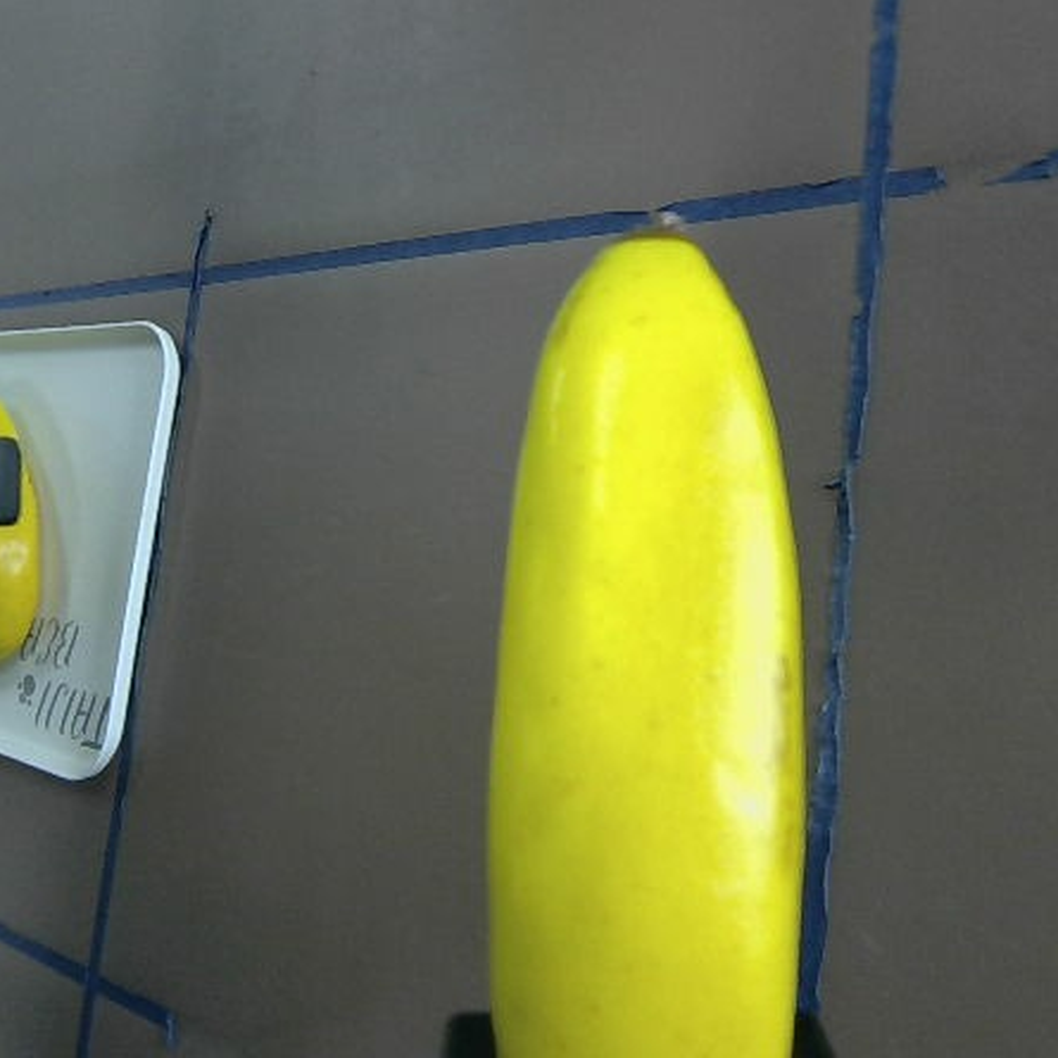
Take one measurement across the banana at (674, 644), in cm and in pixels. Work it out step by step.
Real size ~ 3.7 cm
Endpoints: (500, 644), (800, 644)
Size in the image = 800 - 500 = 300 px
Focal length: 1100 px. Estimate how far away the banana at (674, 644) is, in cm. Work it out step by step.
Distance from the camera = focal length * real size / size in the image = 1100 * 3.7 / 300 = 13.6 cm
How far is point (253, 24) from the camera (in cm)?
65.1
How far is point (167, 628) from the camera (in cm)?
61.2
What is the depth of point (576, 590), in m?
0.13
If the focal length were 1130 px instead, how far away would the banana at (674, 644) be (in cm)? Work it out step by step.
Distance from the camera = focal length * real size / size in the image = 1130 * 3.7 / 300 = 13.9 cm
